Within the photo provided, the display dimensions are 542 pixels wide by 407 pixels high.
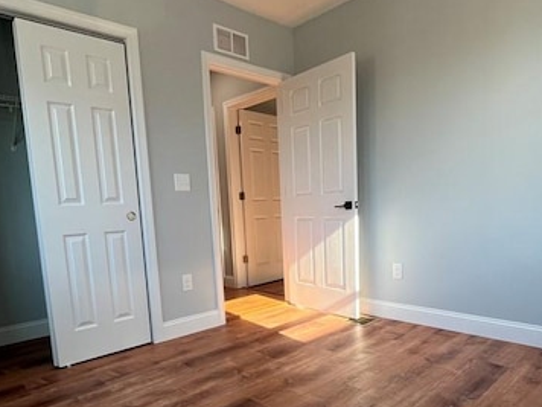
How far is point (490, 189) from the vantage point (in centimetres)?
249

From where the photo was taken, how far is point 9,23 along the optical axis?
3059mm

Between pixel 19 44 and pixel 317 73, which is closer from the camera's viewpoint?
pixel 19 44

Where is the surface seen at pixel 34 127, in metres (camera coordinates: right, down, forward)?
(-1.32, -0.40, 2.32)

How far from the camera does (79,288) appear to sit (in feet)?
7.90

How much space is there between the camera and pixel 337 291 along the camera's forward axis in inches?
123

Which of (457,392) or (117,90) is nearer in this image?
(457,392)

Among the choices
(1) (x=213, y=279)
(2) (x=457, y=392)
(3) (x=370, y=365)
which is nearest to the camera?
(2) (x=457, y=392)

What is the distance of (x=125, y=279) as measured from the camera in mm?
2601

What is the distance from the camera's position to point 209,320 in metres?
2.99

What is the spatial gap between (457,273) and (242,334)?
1.60 meters

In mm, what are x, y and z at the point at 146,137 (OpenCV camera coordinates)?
(-824, -409, 2741)

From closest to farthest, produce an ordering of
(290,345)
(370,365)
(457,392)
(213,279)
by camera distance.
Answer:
(457,392)
(370,365)
(290,345)
(213,279)

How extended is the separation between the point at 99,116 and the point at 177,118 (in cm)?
54

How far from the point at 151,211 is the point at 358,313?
5.72ft

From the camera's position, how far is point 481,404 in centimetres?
164

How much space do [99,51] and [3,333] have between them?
2115 mm

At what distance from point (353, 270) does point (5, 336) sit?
2669 millimetres

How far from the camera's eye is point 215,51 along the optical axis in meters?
3.16

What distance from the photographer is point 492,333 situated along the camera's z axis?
2.45 meters

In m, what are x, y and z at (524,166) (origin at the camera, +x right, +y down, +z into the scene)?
(1.53, -0.20, 2.36)

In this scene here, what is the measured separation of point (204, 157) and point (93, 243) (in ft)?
3.33
